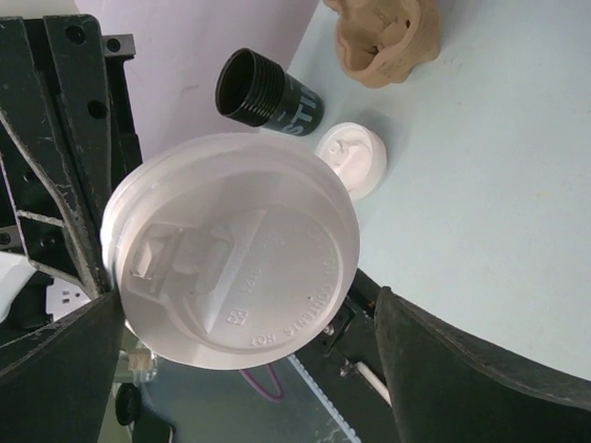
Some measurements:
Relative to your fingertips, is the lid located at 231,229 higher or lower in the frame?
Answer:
higher
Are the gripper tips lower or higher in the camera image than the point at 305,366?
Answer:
higher
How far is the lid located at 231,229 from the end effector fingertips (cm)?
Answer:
2.8
